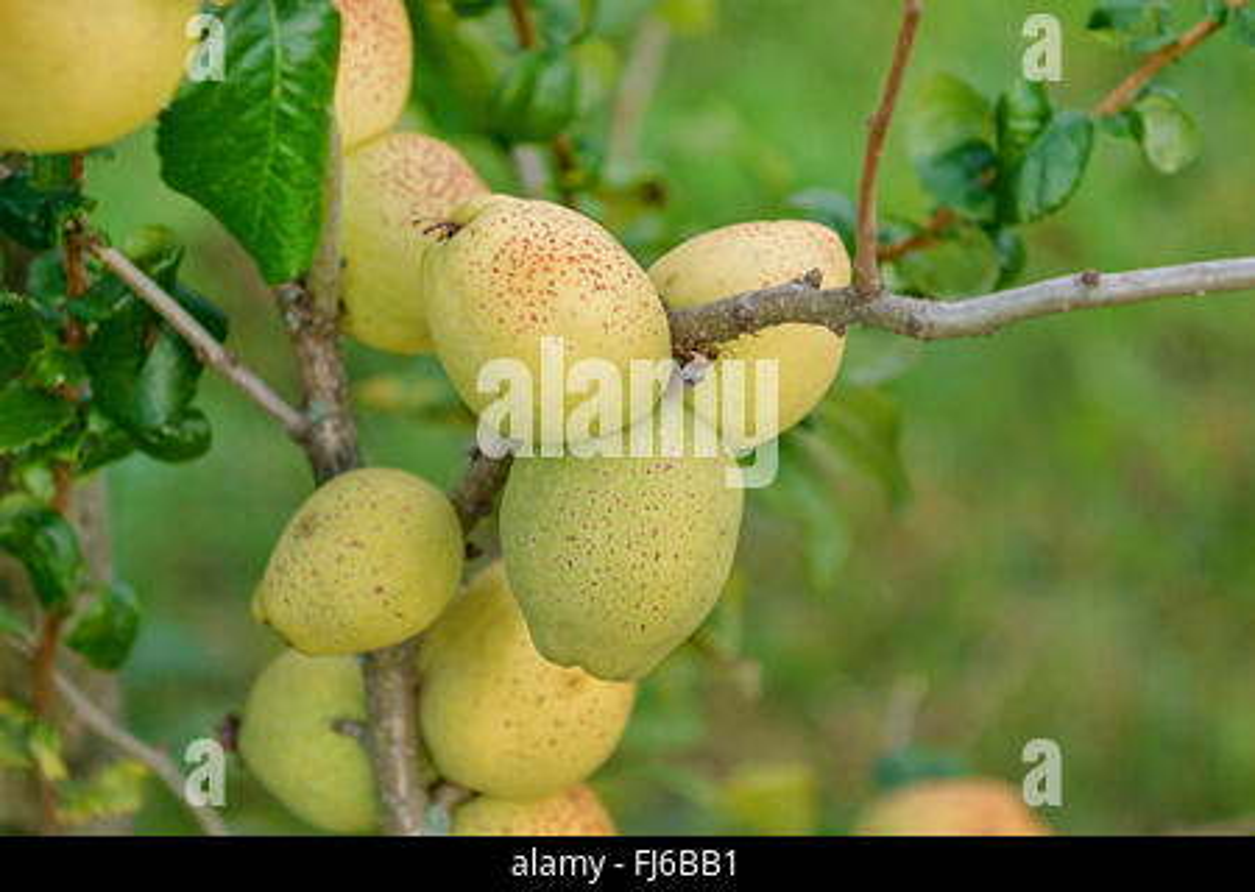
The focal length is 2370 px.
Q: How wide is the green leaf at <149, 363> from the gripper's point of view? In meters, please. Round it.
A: 0.02m
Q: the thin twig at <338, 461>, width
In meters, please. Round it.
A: 0.01m
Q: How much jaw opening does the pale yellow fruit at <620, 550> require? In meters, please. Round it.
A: 0.05m
